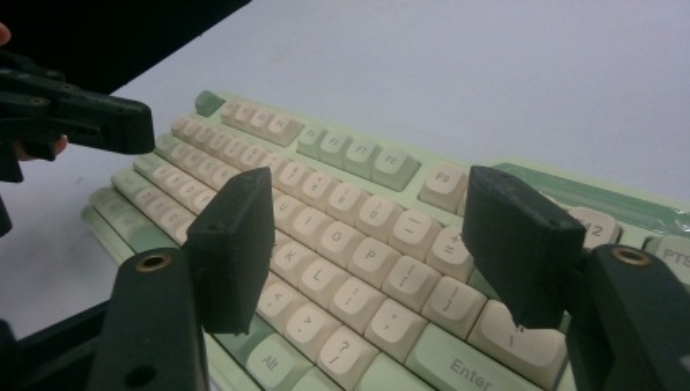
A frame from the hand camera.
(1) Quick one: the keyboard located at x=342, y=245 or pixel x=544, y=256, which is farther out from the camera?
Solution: The keyboard located at x=342, y=245
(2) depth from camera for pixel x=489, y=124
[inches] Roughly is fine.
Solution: 9 inches
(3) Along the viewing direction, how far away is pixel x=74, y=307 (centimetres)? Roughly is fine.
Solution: 22 centimetres
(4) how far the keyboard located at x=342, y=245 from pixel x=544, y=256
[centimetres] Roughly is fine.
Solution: 10 centimetres
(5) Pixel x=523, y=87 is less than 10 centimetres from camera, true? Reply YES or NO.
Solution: NO
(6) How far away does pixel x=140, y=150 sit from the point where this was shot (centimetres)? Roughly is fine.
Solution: 18 centimetres
